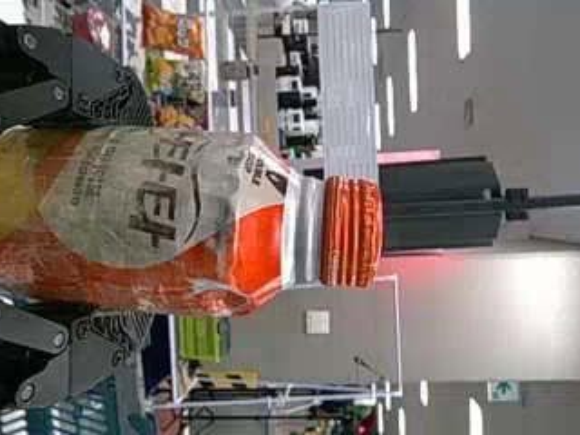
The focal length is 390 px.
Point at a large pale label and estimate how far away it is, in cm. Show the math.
Pixel: (131, 194)
Edge pixels: (46, 194), (282, 204)
Apparent size = sqrt((282 - 46)^2 + (204 - 194)^2) = 236 px
Actual size: about 7.9 cm
Depth = focal length * actual size / apparent size = 390 * 7.9 / 236 = 13.1 cm
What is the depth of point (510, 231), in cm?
296.9
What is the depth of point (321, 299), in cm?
218.7
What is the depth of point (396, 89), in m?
6.798
